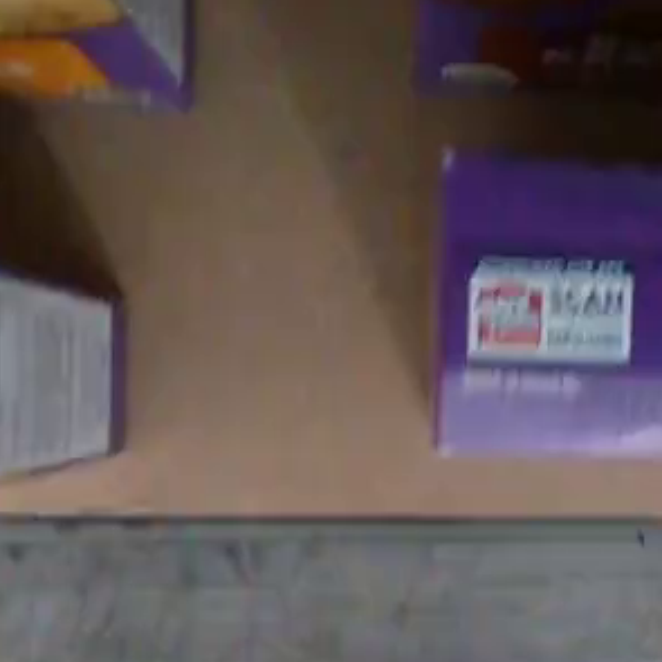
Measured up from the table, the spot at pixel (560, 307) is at 0.20 metres.
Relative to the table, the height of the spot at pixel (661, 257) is 0.20 metres.
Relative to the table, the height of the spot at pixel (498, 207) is 0.20 metres.
